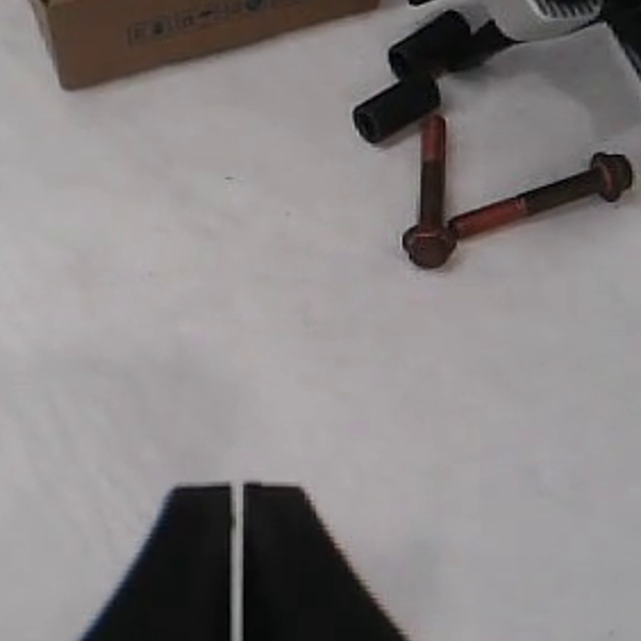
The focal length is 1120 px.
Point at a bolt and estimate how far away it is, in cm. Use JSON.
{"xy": [605, 180], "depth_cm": 43.1}
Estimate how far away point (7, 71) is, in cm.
48.2
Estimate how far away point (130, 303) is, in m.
0.420
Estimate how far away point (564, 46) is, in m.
0.483
